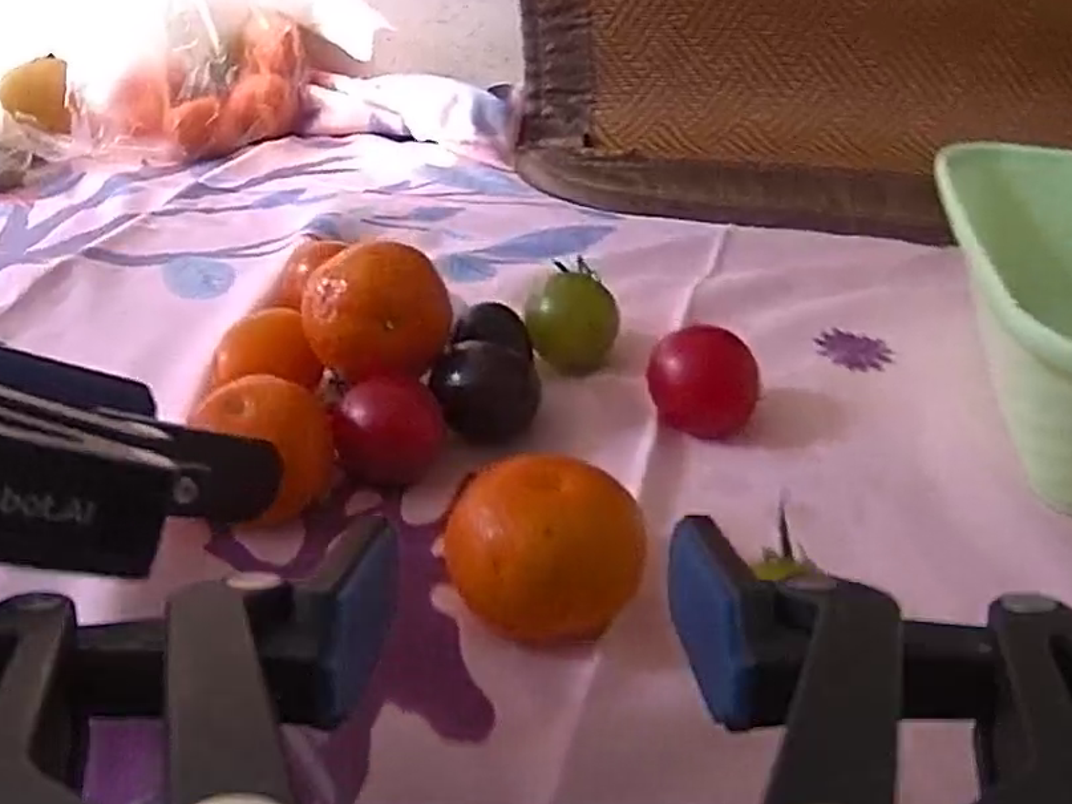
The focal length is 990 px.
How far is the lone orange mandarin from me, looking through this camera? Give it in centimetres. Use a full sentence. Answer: The lone orange mandarin appears at a camera distance of 19 cm.
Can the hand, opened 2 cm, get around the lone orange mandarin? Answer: No
